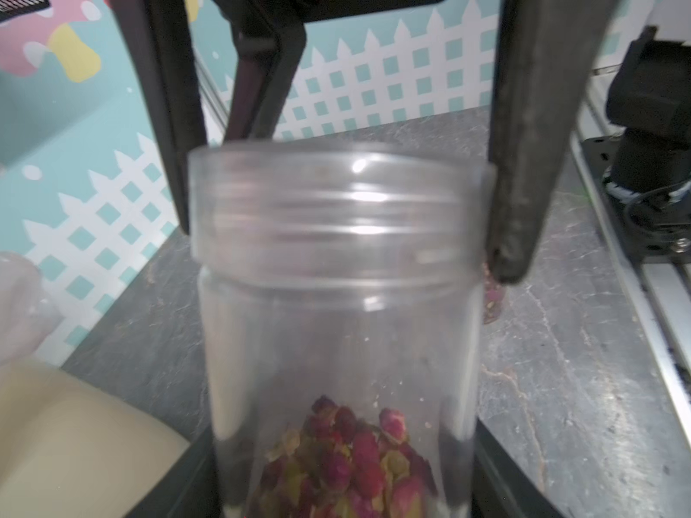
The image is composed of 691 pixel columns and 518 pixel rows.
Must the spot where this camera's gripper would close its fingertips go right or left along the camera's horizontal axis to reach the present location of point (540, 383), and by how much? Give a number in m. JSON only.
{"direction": "right", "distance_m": 0.161}

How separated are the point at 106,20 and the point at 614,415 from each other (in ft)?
2.923

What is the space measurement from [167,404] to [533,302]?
1.340ft

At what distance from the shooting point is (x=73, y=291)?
1.627ft

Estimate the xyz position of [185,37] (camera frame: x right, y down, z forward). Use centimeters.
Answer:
(-4.4, -5.7, 7.8)

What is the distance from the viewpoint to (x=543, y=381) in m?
0.241

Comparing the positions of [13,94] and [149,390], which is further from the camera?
[13,94]

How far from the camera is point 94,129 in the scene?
519mm

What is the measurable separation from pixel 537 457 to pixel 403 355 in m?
0.235

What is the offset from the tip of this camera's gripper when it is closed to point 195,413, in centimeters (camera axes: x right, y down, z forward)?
(-16.3, 10.9, 22.2)

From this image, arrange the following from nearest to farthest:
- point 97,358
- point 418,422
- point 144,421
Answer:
point 418,422 → point 144,421 → point 97,358

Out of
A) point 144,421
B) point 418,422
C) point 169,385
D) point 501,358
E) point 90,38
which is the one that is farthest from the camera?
point 90,38

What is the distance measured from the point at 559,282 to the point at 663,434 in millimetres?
128

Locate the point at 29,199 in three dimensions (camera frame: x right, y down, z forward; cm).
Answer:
(-48.6, -8.6, 44.5)

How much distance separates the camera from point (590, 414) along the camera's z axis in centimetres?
21.9

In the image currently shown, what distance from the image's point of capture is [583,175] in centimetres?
36.1

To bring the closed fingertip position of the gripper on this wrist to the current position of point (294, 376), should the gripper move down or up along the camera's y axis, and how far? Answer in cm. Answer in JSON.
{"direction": "up", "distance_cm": 2.7}

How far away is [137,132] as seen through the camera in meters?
0.586

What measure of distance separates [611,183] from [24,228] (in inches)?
31.31

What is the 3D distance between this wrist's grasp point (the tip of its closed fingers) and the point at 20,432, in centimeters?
16.2

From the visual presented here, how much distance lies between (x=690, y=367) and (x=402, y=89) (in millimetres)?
584

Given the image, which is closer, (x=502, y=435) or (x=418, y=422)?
(x=418, y=422)

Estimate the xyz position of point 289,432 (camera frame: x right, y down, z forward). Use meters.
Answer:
(-0.011, 0.031, 0.057)

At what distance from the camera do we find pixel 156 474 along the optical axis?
0.207 meters

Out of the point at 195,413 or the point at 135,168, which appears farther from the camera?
the point at 135,168

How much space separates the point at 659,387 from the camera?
0.710 ft

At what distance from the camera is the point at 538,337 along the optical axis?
0.863 ft
